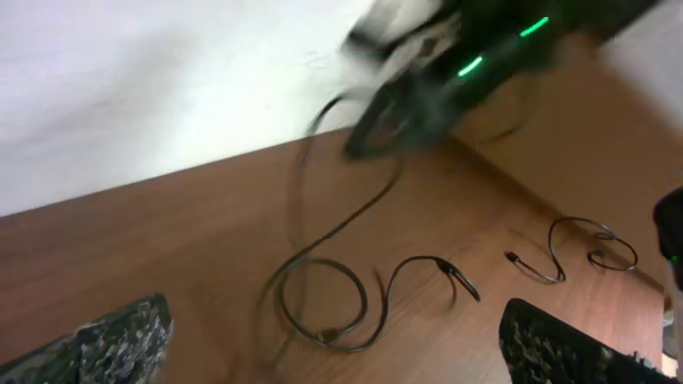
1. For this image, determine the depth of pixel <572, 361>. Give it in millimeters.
Approximately 69 millimeters.
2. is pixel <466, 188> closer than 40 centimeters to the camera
No.
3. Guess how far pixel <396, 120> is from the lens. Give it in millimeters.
Approximately 317 millimeters.
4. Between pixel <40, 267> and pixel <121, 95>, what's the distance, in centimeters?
Approximately 23.0 centimeters.
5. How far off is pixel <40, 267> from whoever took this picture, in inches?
Approximately 16.1 inches.
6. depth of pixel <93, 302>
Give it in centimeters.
Approximately 40.0 centimeters.
